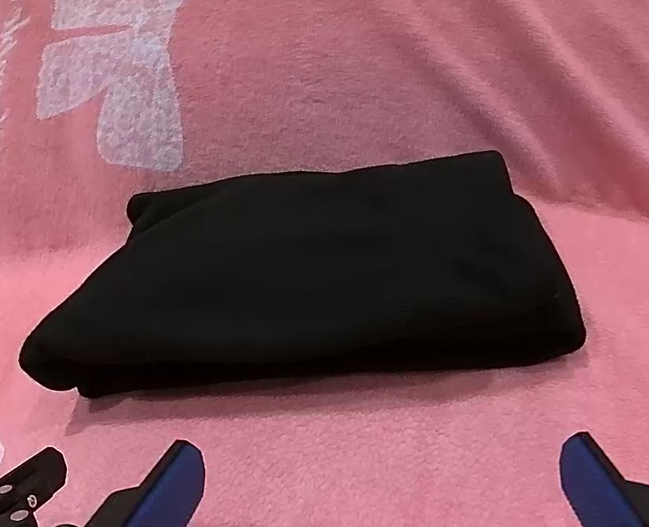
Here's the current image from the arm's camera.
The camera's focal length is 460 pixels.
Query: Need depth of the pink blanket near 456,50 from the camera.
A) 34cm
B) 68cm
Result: A)
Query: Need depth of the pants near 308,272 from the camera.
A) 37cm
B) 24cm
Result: B)
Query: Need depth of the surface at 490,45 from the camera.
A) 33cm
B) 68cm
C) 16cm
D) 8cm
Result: A)
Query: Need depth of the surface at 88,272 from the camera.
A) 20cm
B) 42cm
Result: B)
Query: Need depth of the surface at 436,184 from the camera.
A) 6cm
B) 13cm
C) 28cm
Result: C)
